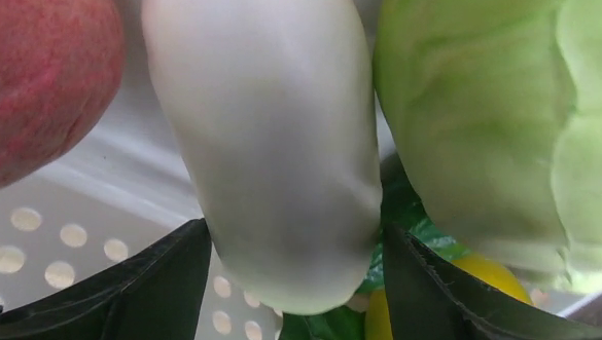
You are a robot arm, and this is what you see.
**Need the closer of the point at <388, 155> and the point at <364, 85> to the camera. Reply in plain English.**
Looks like the point at <364, 85>.

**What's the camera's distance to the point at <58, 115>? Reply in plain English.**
Depth: 3.3 inches.

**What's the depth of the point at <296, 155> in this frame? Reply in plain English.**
Close to 4.0 inches.

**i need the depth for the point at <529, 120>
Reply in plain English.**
Roughly 2.7 inches from the viewpoint.

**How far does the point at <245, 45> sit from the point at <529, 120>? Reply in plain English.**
Estimated: 2.1 inches.

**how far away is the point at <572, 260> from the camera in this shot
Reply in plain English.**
3.2 inches or so.

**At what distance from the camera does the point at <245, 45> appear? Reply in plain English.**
About 3.4 inches from the camera.

